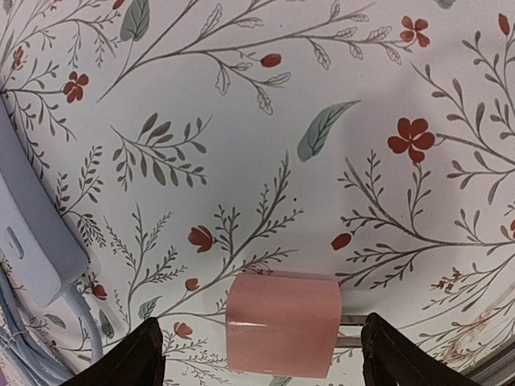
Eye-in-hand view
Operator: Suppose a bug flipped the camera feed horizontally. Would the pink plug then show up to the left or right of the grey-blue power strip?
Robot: left
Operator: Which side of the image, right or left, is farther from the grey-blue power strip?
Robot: right
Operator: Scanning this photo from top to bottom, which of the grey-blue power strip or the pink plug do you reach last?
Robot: the pink plug
